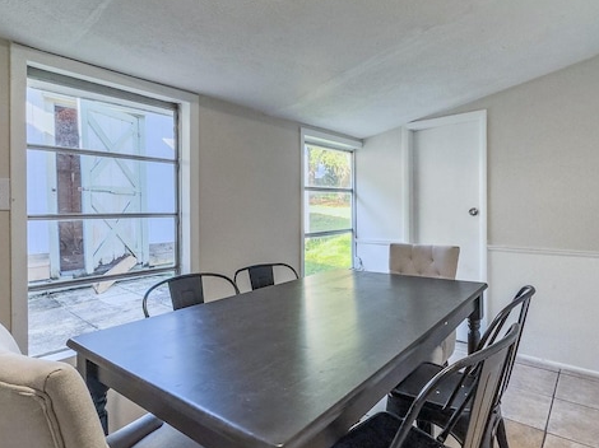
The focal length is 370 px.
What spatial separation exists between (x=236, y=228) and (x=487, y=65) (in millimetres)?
2085

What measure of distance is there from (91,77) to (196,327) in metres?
1.45

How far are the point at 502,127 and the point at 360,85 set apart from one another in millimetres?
1369

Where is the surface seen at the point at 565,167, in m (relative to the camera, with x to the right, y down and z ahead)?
(2.04, -0.43, 2.73)

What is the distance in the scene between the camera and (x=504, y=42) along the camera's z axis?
7.47 feet

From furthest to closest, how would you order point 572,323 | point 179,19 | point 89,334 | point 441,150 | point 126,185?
point 441,150 → point 572,323 → point 126,185 → point 179,19 → point 89,334

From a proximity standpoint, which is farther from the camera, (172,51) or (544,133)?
(544,133)

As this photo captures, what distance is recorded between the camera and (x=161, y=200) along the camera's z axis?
7.85ft

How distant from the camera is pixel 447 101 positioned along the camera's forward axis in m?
3.17

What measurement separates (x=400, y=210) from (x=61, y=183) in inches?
109

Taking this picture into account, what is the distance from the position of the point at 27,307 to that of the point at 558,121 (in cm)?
359

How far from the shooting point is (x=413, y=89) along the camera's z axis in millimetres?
2811

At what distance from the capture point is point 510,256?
9.82ft

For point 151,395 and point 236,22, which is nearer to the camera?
point 151,395

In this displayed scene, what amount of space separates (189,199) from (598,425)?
109 inches

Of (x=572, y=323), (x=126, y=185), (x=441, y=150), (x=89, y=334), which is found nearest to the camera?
(x=89, y=334)

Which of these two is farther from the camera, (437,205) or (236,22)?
(437,205)

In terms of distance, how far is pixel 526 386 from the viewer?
2.43 m

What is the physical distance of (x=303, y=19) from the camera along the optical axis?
1.81 metres

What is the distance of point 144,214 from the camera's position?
2.31 m

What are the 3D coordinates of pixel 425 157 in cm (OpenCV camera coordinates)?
(124, -65, 360)

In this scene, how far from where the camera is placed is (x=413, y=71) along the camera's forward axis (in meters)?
2.50

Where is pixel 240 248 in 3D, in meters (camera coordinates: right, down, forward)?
(-0.42, 0.19, 2.71)
